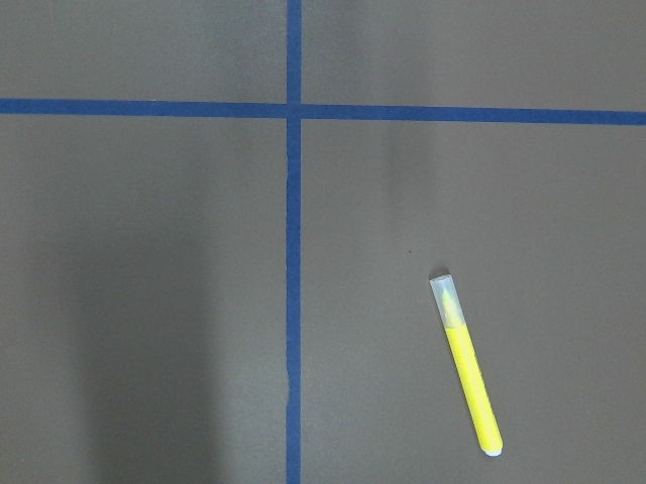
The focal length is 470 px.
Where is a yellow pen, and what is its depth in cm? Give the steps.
Pixel: (442, 286)
Endpoints: (439, 276), (495, 455)
Size in the image = √((495 - 439)² + (455 - 276)²) = 188 px
True size ≈ 13.9 cm
Distance = focal length · true size / size in the image = 470 · 13.9 / 188 = 34.8 cm
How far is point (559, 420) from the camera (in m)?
0.350
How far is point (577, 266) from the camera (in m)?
0.347
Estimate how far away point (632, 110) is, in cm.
34.6
